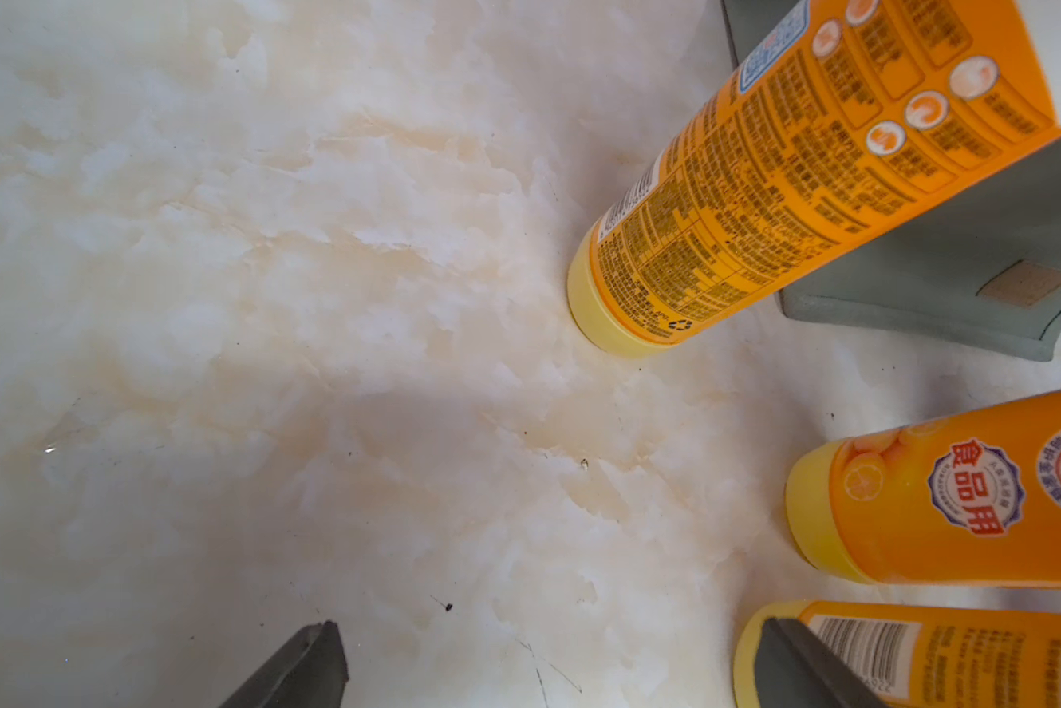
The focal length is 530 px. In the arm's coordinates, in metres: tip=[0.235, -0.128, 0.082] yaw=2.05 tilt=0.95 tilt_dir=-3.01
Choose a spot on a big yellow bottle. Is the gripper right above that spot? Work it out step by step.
Big yellow bottle: at (999, 10)
Going straight down, the gripper lands at: (445, 633)
Error right in the image ~ 0.047 m
Error up in the image ~ 0.091 m
Image right, in the arm's axes = (cos(yaw), sin(yaw)) = (cos(2.05), sin(2.05)) = (-0.461, 0.887)
Image up, in the arm's axes = (-sin(yaw), cos(yaw)) = (-0.887, -0.461)
Move = error right * image right + error up * image up = 0.047 * (-0.461, 0.887) + 0.091 * (-0.887, -0.461) = (-0.102, 0.000) m
Goal = tip + move = (0.235, -0.128) + (-0.102, 0.000) = (0.133, -0.128) m
Length of the move = sqrt((-0.102)**2 + 0.000**2) = 0.102 m
Lined up (within 0.02 m)? 0.102 >= 0.02, so no
